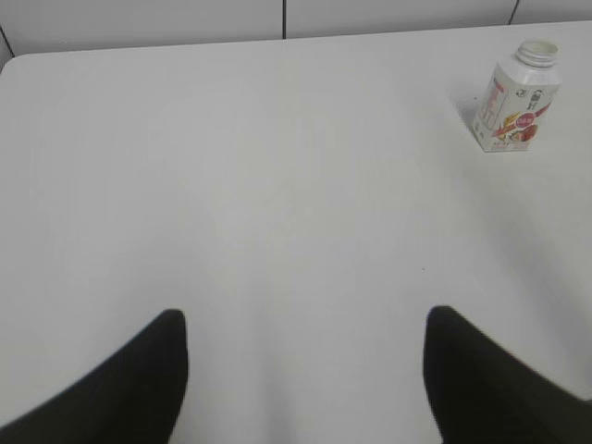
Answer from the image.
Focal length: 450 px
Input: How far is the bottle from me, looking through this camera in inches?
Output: 15.2
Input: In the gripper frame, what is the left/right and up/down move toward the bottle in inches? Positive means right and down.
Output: (7.3, -1.4)
